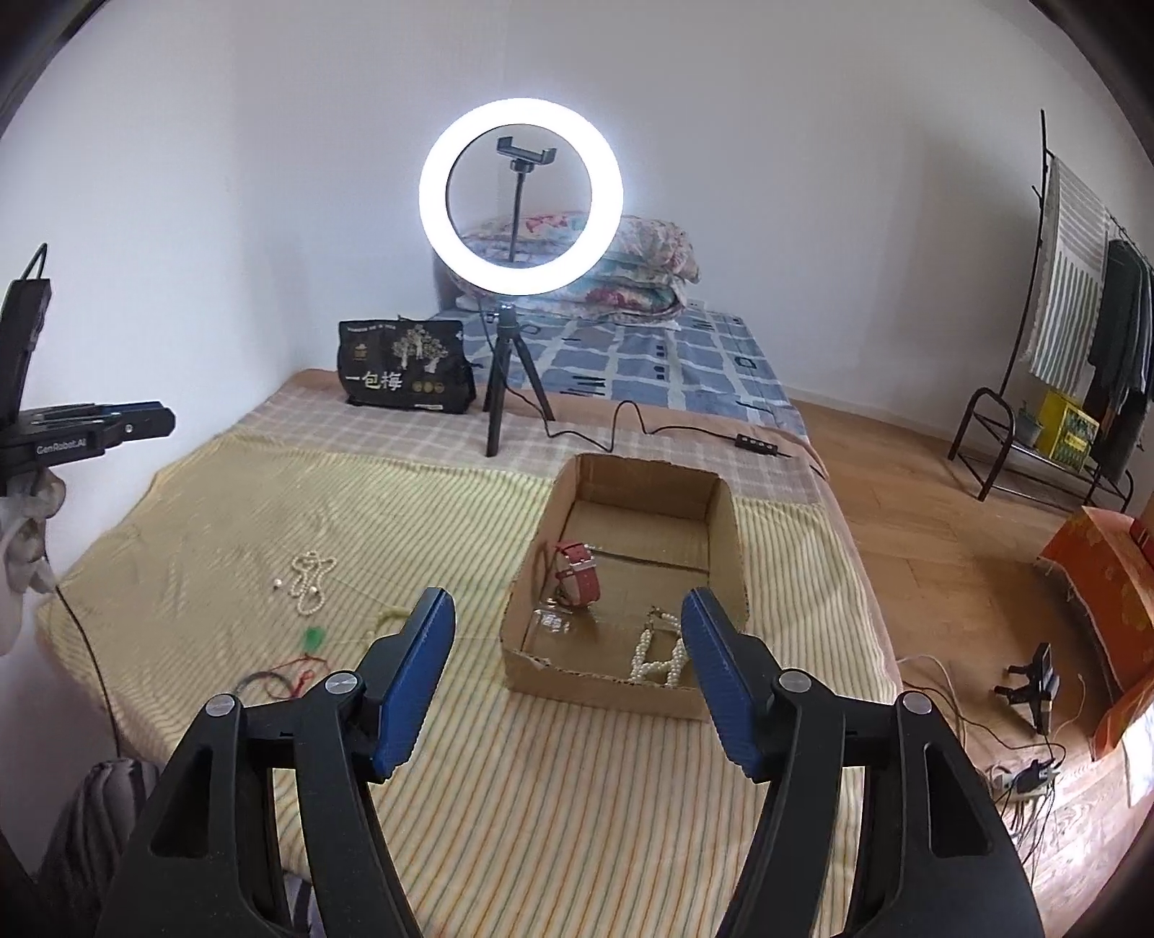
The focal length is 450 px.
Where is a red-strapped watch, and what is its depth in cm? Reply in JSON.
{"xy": [578, 584], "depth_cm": 34.8}
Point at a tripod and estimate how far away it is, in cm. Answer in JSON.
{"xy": [523, 161], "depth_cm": 41.6}
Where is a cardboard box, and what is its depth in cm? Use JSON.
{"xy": [658, 525], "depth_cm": 47.4}
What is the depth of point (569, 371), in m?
0.913
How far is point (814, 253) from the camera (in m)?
1.374
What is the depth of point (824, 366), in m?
1.605
